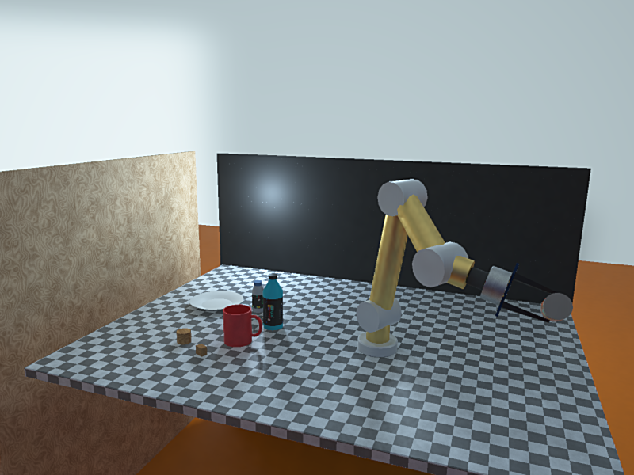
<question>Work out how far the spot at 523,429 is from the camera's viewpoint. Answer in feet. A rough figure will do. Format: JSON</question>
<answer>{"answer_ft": 4}</answer>
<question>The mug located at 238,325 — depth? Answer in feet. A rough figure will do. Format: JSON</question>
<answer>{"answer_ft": 5}</answer>
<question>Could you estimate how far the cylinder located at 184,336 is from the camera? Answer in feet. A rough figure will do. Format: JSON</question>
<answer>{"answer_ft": 5}</answer>
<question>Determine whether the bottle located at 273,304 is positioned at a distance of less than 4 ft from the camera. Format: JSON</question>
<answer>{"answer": false}</answer>
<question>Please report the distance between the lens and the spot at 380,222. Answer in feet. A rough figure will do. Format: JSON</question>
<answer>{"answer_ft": 7}</answer>
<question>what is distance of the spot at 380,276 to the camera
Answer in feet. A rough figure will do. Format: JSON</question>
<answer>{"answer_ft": 5}</answer>
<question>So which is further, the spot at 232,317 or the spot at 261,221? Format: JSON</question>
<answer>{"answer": "spot at 261,221"}</answer>
